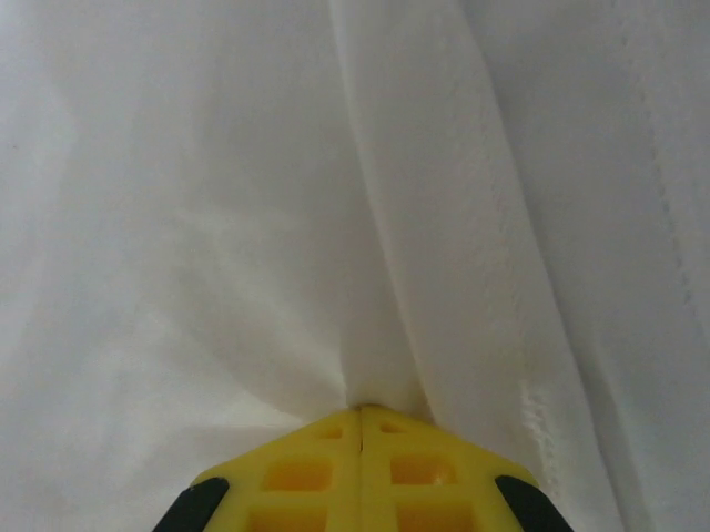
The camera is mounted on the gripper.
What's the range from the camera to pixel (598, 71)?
7.0 cm.
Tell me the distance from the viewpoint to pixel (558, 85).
7.1 cm.
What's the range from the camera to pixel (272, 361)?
9.5 cm.
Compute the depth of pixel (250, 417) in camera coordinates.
10.0 cm.
